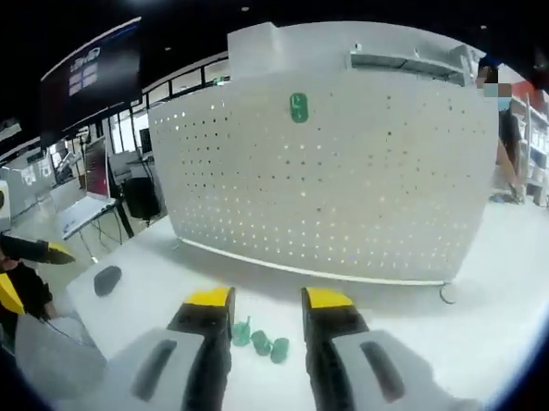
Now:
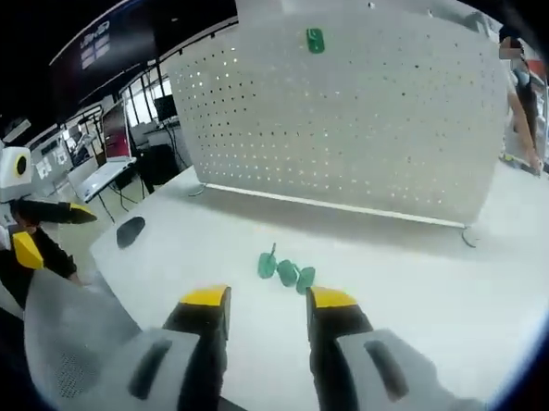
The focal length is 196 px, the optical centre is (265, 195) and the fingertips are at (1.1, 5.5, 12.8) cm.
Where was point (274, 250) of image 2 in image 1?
[249, 321]
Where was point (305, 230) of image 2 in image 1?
[279, 299]
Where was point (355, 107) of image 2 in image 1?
[337, 178]
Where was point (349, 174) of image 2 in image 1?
[326, 242]
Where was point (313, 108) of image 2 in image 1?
[293, 178]
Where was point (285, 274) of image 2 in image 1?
[259, 344]
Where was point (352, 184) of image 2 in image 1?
[329, 252]
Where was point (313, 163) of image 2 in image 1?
[289, 232]
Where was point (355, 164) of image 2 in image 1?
[332, 231]
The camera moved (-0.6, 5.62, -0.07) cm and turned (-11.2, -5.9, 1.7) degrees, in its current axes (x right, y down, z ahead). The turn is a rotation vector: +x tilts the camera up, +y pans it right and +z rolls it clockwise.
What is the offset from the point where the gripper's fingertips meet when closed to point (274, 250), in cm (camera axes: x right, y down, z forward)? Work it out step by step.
Same point in image 1: (249, 321)
Lens distortion: too large to triangulate
Depth by eye ≈ 31.5 cm
Right of the camera ≈ 1.4 cm
Down from the camera ≈ 9.1 cm
Offset = (right, down, depth) − fingertips = (1.4, 9.1, 31.5) − (1.1, 5.5, 12.8) = (0.3, 3.6, 18.7) cm
Between the fingers? no
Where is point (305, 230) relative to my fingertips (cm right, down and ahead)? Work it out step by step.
Same point in image 1: (279, 299)
Lens distortion: too large to triangulate
Depth by eye ≈ 34.3 cm
Right of the camera ≈ 7.1 cm
Down from the camera ≈ 6.4 cm
Offset = (right, down, depth) − fingertips = (7.1, 6.4, 34.3) − (1.1, 5.5, 12.8) = (6.0, 0.9, 21.5) cm
Between the fingers? no
